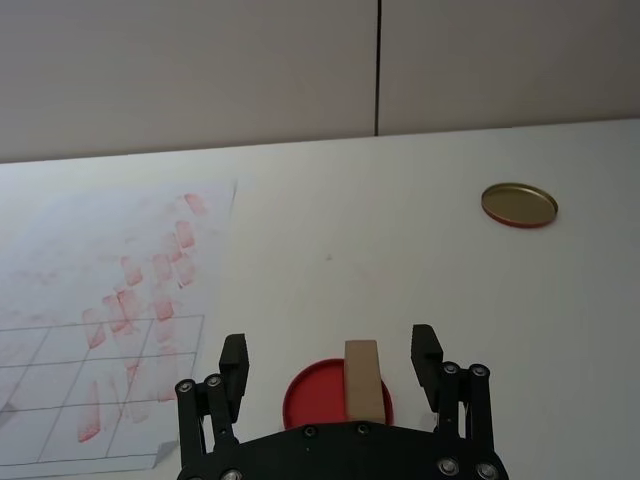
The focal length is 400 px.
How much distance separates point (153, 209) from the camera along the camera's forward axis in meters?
0.40

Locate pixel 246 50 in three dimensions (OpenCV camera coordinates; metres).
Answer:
(-0.077, -0.204, 0.420)

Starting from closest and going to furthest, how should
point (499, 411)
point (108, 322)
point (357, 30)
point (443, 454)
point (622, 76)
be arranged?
point (443, 454) → point (499, 411) → point (108, 322) → point (357, 30) → point (622, 76)

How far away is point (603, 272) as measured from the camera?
0.31 metres

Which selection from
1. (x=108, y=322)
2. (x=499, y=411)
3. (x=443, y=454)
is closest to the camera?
(x=443, y=454)

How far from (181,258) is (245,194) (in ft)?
0.33

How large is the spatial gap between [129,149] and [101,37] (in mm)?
132

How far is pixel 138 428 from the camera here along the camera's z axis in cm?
23.7

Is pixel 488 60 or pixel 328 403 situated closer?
pixel 328 403

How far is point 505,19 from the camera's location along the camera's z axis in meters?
0.41

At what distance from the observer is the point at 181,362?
0.27 meters

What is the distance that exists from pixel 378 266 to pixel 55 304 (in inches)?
10.44

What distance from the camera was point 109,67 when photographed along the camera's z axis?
0.43m

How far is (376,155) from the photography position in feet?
1.48

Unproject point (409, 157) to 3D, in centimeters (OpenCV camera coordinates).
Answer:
(10.3, -9.4, 44.5)

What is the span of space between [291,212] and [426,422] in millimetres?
226

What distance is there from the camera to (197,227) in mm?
379

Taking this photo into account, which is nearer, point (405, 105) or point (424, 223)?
point (424, 223)

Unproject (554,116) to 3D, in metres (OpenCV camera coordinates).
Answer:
(0.290, -0.153, 0.480)

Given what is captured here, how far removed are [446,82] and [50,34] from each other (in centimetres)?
42.7

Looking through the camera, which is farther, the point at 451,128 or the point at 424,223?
the point at 451,128

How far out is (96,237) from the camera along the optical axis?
1.231 feet

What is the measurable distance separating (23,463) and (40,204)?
0.943 feet
